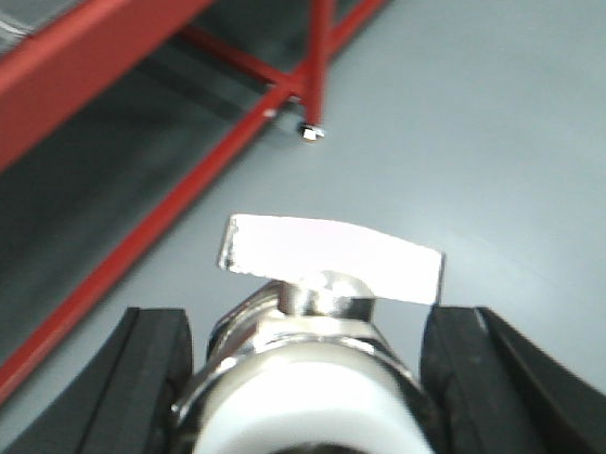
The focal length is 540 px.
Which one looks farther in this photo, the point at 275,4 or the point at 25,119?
the point at 275,4

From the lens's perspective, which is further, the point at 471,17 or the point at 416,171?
the point at 471,17

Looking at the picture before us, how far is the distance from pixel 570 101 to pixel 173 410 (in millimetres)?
1759

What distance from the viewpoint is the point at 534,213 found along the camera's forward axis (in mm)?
1371

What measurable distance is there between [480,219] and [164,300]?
31.72 inches

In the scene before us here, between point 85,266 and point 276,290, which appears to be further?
point 85,266

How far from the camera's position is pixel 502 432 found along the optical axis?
90mm

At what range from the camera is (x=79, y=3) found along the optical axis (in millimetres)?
571

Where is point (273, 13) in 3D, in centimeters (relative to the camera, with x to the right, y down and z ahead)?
(-10.0, -72.8, 179.8)

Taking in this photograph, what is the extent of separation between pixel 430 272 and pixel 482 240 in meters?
1.259

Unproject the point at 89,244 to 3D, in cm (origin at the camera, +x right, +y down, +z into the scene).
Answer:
(-52.2, 4.2, 132.6)

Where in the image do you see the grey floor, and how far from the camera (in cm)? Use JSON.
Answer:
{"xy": [502, 120], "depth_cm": 154.6}

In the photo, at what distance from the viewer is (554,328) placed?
1227mm

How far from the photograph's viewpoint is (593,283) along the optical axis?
4.195 ft

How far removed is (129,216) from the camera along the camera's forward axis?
1.371m

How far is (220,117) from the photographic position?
5.091 ft

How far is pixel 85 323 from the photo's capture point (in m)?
1.246

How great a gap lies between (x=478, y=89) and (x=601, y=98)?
1.167 ft
